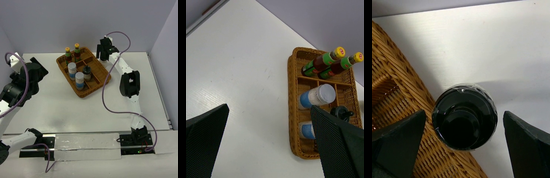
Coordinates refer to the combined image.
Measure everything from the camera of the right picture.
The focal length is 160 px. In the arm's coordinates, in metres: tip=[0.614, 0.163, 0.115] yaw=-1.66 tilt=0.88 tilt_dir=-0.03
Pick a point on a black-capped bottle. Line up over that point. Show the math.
Black-capped bottle: at (465, 115)
Where the gripper would land: (463, 113)
Error right in the image ≈ 0.007 m
Error up in the image ≈ 0.005 m
Image right, in the arm's axes = (cos(yaw), sin(yaw)) = (cos(-1.66), sin(-1.66)) = (-0.089, -0.996)
Image up, in the arm's axes = (-sin(yaw), cos(yaw)) = (0.996, -0.089)
Move = error right × image right + error up × image up = 0.007 × (-0.089, -0.996) + 0.005 × (0.996, -0.089) = (0.004, -0.007) m
New position = tip + move = (0.614, 0.163) + (0.004, -0.007) = (0.618, 0.156) m
Distance to move = √(0.004² + (-0.007)²) = 0.008 m
Lined up before the move (within 0.02 m)? 0.008 < 0.02, so yes
